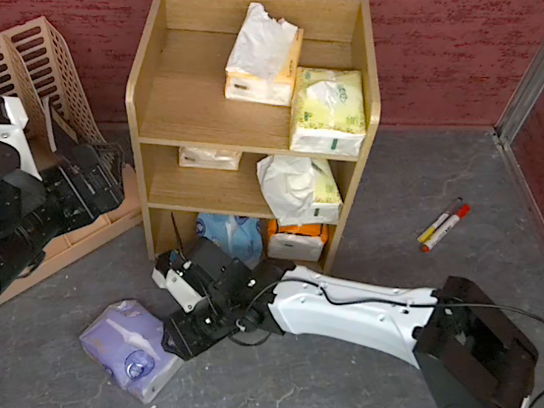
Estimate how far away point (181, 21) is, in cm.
91.9
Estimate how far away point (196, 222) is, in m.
1.014
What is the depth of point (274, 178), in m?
0.852
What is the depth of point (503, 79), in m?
1.172
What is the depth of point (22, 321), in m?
0.949
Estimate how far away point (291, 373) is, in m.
0.895
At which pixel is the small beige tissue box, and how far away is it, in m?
(213, 158), 0.907 m
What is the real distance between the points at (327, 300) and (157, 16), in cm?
47.6
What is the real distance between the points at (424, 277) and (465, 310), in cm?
51.1
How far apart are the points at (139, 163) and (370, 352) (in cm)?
48.5
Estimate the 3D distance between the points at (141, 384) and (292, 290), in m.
0.338
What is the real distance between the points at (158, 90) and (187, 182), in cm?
17.0
